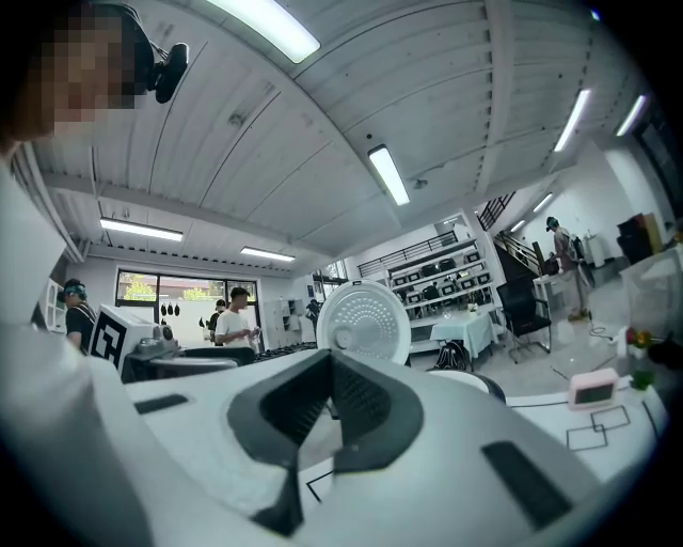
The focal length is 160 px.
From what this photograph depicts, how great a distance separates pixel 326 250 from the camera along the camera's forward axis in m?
4.106

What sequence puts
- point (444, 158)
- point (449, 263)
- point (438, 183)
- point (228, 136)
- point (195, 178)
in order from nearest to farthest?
point (228, 136), point (195, 178), point (444, 158), point (438, 183), point (449, 263)

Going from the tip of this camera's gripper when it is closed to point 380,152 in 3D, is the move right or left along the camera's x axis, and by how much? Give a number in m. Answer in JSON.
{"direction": "right", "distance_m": 0.456}

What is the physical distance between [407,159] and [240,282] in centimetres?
468.7

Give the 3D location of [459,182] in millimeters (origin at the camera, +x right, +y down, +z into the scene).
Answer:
(2306, -1654, 2268)

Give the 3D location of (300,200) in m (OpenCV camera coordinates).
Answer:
(-0.480, -1.073, 2.245)

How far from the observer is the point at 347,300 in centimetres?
39.1

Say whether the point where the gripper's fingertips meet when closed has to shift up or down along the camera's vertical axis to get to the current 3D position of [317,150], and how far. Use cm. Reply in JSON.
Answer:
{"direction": "up", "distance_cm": 138.6}

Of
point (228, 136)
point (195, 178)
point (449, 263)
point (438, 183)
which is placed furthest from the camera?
point (449, 263)

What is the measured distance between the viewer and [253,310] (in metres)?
4.286

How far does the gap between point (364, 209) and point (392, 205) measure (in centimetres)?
51.4

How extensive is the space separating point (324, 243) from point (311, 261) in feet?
3.079

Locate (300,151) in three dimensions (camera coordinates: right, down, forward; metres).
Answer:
(-0.348, -1.307, 1.477)

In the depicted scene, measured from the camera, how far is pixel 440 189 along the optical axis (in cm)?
246.2

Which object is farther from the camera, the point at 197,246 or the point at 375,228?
the point at 375,228

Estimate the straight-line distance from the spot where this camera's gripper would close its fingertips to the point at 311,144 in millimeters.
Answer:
1932

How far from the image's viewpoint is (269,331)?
404.1 centimetres

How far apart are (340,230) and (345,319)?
3148mm

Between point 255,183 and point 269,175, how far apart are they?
20.8 cm

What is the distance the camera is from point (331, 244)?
3.923 metres

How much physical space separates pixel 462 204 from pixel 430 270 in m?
1.661

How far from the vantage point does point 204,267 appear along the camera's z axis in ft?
10.640

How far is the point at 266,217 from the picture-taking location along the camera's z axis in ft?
8.026

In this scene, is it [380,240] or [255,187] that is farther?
[380,240]

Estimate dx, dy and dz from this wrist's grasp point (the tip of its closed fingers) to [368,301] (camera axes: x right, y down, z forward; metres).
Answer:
(0.100, 0.022, 0.303)

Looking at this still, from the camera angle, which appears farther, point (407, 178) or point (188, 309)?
point (188, 309)

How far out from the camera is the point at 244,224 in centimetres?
240.8
